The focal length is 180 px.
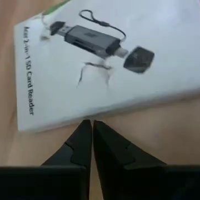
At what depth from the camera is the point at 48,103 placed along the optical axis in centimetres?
11.2

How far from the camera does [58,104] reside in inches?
4.28

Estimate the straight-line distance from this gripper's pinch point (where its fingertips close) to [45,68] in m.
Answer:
0.052

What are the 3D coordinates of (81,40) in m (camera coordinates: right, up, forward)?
(-0.012, 0.038, 0.115)

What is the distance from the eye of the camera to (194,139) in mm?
92

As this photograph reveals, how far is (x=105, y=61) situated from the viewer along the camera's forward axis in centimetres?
10.6

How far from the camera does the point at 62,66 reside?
115 millimetres

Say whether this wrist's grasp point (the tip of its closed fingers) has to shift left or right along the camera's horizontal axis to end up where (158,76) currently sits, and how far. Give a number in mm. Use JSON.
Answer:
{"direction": "right", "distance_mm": 31}

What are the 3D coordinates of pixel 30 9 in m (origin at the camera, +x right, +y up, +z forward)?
(-0.062, 0.081, 0.154)

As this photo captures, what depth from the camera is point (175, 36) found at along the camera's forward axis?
9.6 centimetres

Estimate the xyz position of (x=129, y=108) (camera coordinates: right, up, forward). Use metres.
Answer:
(0.016, -0.005, 0.102)

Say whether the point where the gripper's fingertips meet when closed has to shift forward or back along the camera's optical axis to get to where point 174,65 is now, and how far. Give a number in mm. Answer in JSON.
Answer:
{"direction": "back", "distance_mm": 18}

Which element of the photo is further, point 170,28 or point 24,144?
point 24,144

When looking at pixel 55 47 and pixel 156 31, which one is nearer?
pixel 156 31

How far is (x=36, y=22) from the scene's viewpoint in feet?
0.435

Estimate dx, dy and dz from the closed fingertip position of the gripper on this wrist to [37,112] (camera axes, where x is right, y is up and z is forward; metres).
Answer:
(-0.037, 0.010, 0.003)

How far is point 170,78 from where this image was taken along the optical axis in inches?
3.57

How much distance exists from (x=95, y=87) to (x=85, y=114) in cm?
1.7

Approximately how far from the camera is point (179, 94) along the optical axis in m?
0.092

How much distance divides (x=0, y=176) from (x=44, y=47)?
0.354 feet

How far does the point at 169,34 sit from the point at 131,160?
69 mm

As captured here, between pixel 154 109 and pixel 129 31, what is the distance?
0.046m

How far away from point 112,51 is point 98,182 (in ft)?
0.242

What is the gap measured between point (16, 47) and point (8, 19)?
0.050 meters
